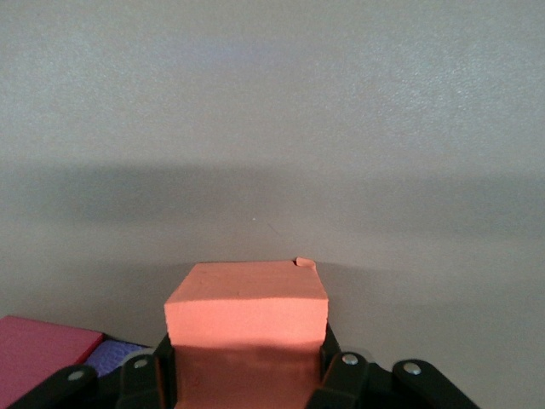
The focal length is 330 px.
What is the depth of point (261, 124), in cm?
16.3
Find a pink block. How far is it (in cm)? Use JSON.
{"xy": [37, 348], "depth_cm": 16.9}
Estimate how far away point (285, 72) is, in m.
0.16
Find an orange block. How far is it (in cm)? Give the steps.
Location: (247, 323)
Edge pixels: (169, 333), (324, 333)
Apparent size = 324 - 169 = 155 px
Real size ~ 5.8 cm
Distance from the camera = focal length * real size / apparent size = 330 * 5.8 / 155 = 12.3 cm
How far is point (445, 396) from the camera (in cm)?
9.2
